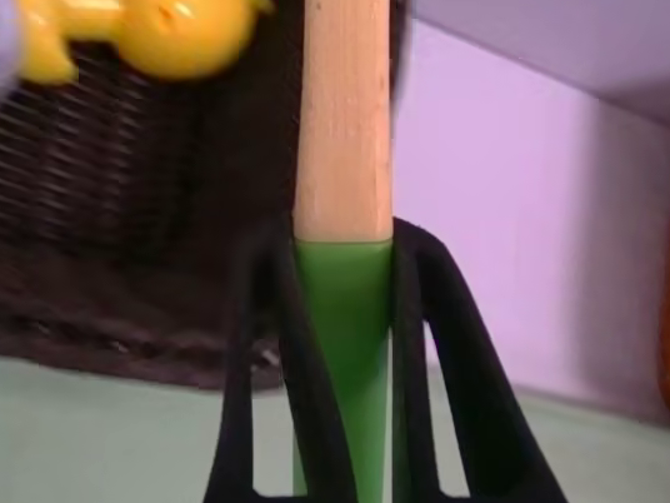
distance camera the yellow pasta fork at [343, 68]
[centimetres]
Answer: Roughly 11.4 cm.
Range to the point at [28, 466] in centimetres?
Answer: It's about 28.1 cm away.
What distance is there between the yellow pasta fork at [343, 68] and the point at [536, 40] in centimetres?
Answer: Roughly 31.7 cm in a straight line.
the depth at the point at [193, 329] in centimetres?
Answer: Approximately 22.1 cm.
